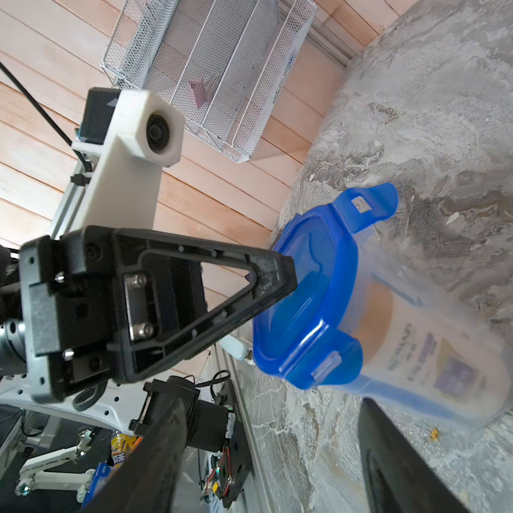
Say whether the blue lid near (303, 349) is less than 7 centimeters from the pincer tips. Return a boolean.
true
